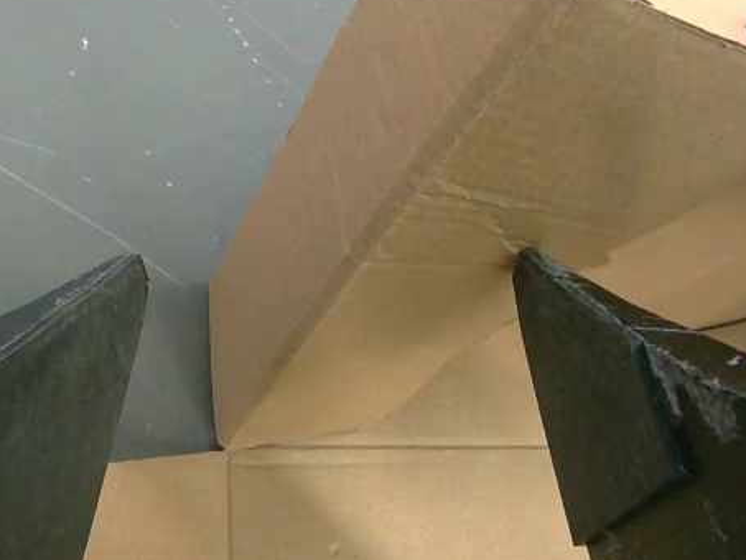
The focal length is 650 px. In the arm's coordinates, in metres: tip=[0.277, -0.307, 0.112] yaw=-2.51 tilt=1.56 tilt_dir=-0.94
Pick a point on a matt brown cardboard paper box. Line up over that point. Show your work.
Matt brown cardboard paper box: pixel (547, 78)
Going straight down, the gripper lands at: (327, 269)
Error right in the picture ≈ 0.008 m
Error up in the picture ≈ -0.002 m
Picture right, in the arm's axes = (cos(yaw), sin(yaw)) = (cos(-2.51), sin(-2.51)) = (-0.807, -0.590)
Picture up, in the arm's axes = (-sin(yaw), cos(yaw)) = (0.590, -0.807)
Move = error right × picture right + error up × picture up = 0.008 × (-0.807, -0.590) + (-0.002) × (0.590, -0.807) = (-0.008, -0.003) m
Target = tip + move = (0.277, -0.307) + (-0.008, -0.003) = (0.269, -0.310) m
Length of the move = √((-0.008)² + (-0.003)²) = 0.009 m
Lined up to begin with (within 0.02 m)? 0.009 < 0.02, so yes
